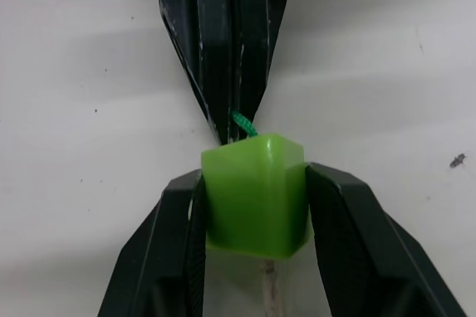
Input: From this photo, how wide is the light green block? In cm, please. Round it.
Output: 3 cm.
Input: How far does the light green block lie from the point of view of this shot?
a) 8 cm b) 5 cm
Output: a) 8 cm
